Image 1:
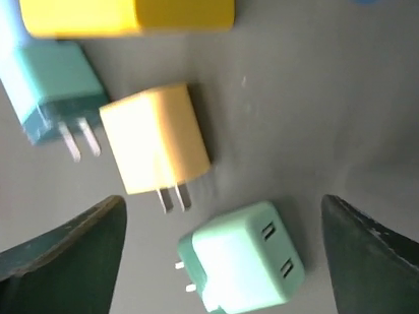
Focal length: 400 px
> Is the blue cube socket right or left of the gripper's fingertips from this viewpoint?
left
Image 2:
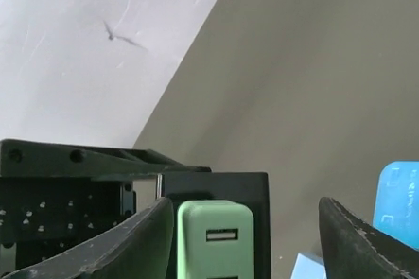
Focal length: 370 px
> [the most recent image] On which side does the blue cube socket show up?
right
